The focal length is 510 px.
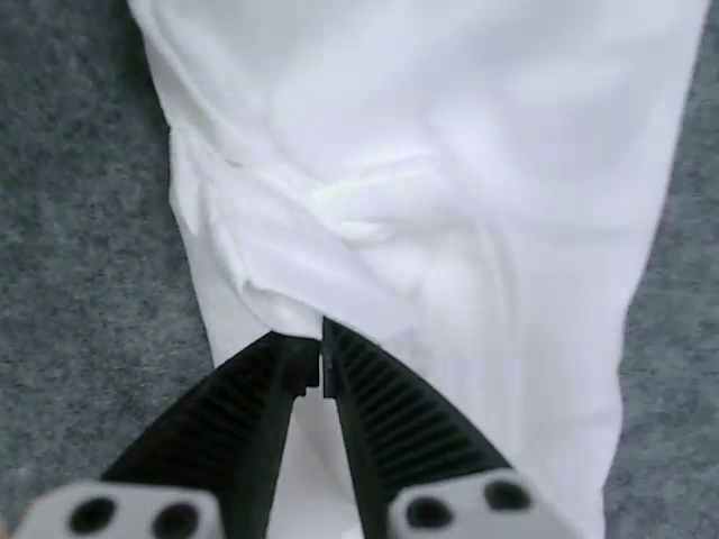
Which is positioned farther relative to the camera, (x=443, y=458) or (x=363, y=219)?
(x=363, y=219)

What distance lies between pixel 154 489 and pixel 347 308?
0.071 meters

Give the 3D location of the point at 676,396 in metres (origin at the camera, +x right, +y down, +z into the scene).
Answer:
(0.120, 0.050, 0.189)

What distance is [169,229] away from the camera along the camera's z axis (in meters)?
0.139

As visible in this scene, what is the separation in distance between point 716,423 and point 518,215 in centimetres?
13.5

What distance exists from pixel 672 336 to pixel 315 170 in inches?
5.47

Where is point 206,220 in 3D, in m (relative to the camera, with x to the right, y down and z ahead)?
(-0.037, -0.011, 0.129)

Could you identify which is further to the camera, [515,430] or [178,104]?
[515,430]

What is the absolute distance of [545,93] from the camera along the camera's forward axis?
130 millimetres

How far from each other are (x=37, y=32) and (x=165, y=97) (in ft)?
0.103

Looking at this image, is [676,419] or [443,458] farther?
[676,419]

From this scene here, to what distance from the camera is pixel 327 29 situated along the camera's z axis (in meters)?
0.118

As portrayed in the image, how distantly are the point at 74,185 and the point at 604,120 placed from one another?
139mm

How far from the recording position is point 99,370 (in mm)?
153

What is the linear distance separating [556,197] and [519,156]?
0.016 metres

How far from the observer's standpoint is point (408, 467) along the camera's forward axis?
85 mm

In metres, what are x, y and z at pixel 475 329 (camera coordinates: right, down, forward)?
(0.036, 0.020, 0.152)

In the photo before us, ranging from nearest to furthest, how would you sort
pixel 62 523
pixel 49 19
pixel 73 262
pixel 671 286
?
pixel 62 523, pixel 49 19, pixel 73 262, pixel 671 286

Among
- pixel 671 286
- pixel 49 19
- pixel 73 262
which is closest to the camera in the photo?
pixel 49 19

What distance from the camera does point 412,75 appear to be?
12.4 cm

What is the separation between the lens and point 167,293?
0.146 metres

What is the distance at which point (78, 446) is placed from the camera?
16.3cm

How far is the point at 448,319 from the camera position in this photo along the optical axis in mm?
149
